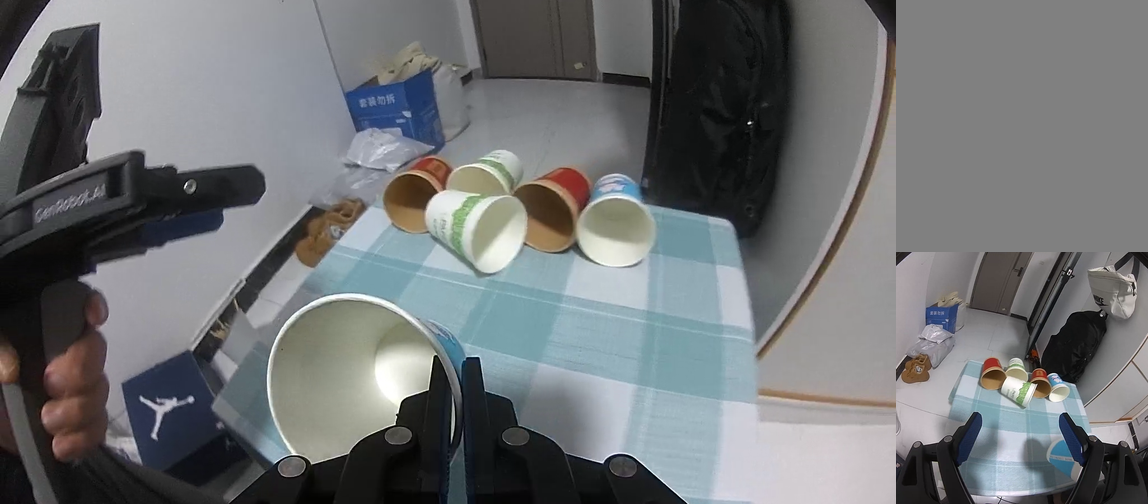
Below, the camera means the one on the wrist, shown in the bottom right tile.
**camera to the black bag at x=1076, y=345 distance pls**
About 42.6 centimetres

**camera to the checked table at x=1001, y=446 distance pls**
About 17.5 centimetres

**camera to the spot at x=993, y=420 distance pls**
About 20.4 centimetres

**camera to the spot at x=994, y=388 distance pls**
About 25.5 centimetres

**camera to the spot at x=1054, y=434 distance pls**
About 22.5 centimetres

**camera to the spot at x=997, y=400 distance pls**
About 23.8 centimetres

